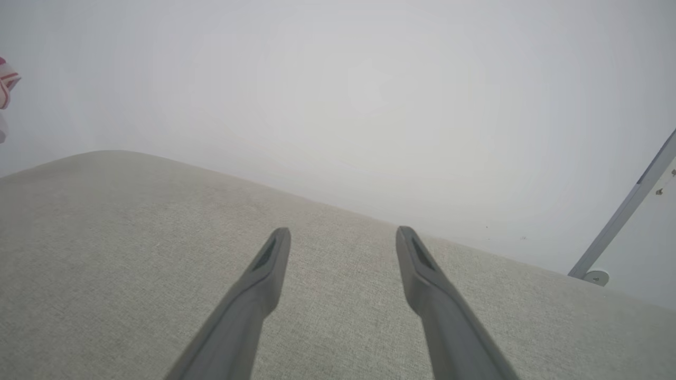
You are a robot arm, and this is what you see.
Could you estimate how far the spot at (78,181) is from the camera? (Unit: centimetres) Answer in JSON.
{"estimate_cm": 37.8}

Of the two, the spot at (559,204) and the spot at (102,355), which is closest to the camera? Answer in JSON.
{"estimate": "spot at (102,355)"}

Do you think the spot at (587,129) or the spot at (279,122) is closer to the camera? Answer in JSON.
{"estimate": "spot at (587,129)"}

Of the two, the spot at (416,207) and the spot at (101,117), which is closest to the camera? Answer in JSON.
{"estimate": "spot at (416,207)"}

